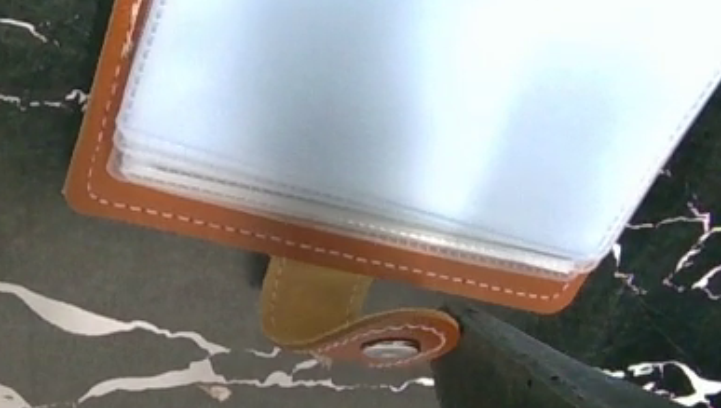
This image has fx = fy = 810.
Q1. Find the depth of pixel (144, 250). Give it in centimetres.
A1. 14.8 centimetres

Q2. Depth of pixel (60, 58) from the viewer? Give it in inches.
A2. 4.9 inches

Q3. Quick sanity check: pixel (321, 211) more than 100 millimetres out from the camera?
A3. Yep

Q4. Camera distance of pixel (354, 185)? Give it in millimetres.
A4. 142 millimetres

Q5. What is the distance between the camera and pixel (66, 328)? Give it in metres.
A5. 0.151 metres

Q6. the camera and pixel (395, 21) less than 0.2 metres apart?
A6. Yep

